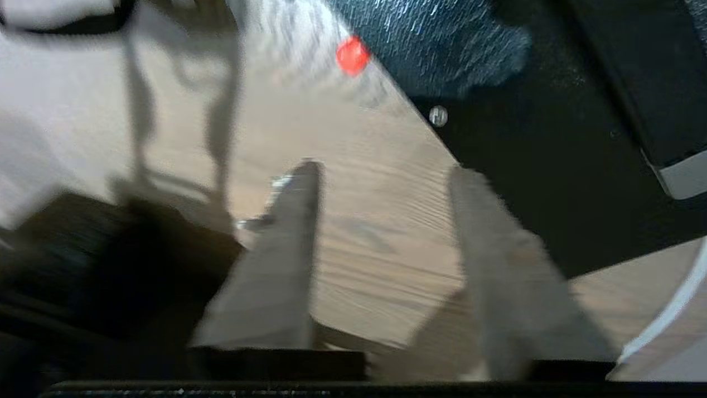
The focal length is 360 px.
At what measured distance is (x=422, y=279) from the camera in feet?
1.484

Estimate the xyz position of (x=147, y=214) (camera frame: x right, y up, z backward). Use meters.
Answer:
(-0.274, -0.020, -0.479)

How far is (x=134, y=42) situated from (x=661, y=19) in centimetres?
39.7

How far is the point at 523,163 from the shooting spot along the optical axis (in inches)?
6.97

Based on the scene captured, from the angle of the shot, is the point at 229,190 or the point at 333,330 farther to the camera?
the point at 333,330

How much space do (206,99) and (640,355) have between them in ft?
1.983

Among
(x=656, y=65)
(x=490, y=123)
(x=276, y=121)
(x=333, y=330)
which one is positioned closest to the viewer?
(x=656, y=65)

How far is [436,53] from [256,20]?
0.710 ft

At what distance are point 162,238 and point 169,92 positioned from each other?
208 mm

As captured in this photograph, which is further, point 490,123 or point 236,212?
point 236,212

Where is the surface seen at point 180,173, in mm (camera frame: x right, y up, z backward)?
(-206, 30, -429)

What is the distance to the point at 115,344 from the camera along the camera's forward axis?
0.333 m

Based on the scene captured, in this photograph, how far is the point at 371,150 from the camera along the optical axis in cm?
36.2

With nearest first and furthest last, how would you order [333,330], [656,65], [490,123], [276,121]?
[656,65], [490,123], [276,121], [333,330]

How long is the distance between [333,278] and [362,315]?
3.26 inches

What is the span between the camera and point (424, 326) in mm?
507

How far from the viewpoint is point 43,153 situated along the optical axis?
45.8 centimetres

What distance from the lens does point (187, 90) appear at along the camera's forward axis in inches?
14.34

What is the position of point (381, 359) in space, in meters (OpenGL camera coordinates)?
(0.045, -0.257, -0.576)

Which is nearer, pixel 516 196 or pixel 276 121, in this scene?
pixel 516 196

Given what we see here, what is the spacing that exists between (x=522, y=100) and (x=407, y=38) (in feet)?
0.190

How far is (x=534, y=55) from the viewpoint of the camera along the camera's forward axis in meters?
0.147

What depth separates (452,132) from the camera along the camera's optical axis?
0.175m
